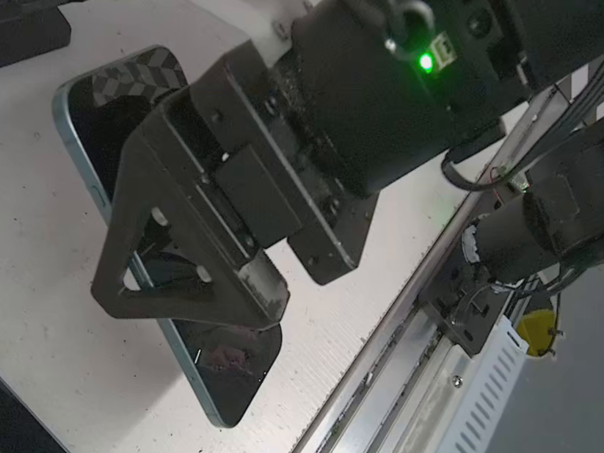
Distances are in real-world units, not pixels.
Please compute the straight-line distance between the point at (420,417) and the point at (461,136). Just about 27.0 cm.
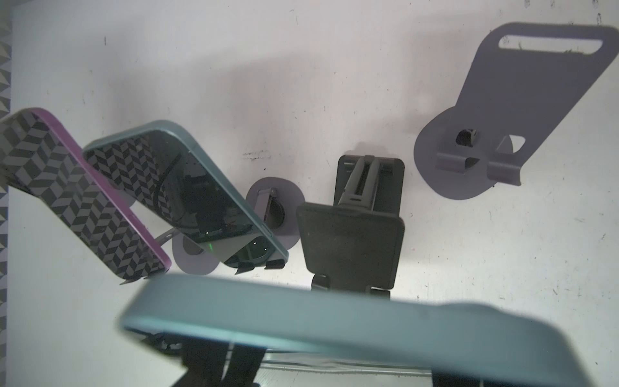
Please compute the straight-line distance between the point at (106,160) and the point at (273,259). Just about 13.2 cm.
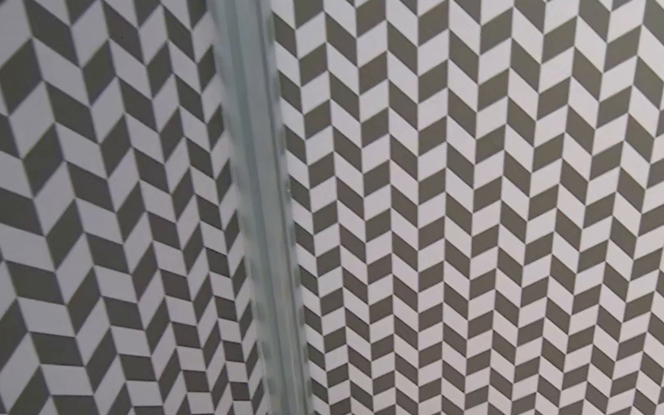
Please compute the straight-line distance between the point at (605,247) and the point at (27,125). Just about 39.0 cm.
